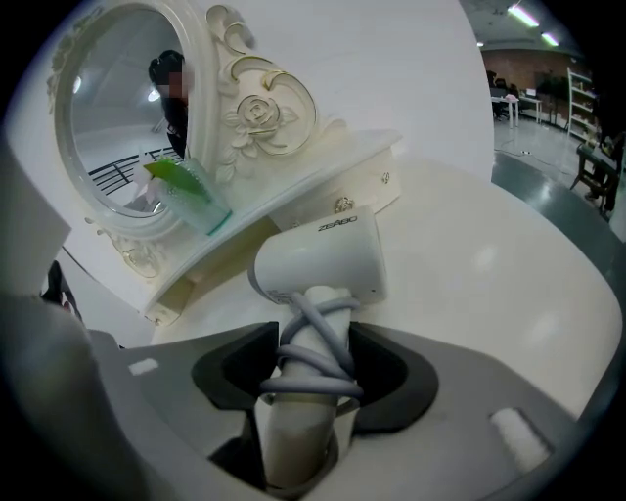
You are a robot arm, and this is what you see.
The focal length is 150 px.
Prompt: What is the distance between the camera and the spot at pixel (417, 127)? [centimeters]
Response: 21.0 cm

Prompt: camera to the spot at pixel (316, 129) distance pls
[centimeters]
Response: 20.0 cm

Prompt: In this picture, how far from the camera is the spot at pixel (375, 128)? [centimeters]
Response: 20.8 cm

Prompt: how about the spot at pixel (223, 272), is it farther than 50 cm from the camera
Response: nope

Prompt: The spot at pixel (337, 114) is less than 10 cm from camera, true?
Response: nope

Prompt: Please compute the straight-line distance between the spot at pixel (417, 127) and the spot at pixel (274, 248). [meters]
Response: 0.357 m

